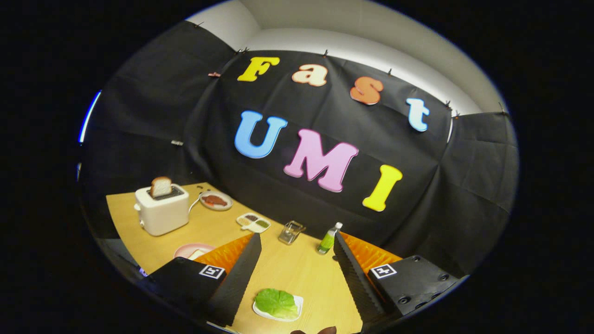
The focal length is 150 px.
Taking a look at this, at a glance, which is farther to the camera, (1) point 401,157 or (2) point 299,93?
(2) point 299,93

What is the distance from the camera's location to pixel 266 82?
862 millimetres

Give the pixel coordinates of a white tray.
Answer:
(300,304)

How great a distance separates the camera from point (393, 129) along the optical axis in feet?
2.383

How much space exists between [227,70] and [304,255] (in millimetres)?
1659

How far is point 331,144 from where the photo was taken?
0.805 meters

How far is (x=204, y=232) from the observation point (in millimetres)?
504

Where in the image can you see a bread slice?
(161, 186)

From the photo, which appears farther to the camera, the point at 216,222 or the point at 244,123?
the point at 244,123

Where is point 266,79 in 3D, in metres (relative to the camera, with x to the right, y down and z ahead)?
(-0.250, -0.766, 0.862)

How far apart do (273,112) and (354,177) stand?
64.9 cm

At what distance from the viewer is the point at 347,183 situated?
31.61 inches

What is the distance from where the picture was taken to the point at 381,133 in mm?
745

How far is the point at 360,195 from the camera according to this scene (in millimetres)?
794

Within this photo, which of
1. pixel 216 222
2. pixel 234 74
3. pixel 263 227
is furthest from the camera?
pixel 234 74

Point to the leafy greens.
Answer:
(277,302)

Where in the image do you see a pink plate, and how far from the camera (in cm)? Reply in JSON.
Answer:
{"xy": [190, 248], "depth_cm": 34.7}

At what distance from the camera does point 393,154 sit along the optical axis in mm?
739

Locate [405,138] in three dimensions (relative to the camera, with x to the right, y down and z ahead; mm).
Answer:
(606, -235, 714)

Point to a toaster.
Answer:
(161, 210)

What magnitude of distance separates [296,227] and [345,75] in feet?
3.505

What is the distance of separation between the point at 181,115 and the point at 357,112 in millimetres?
1255
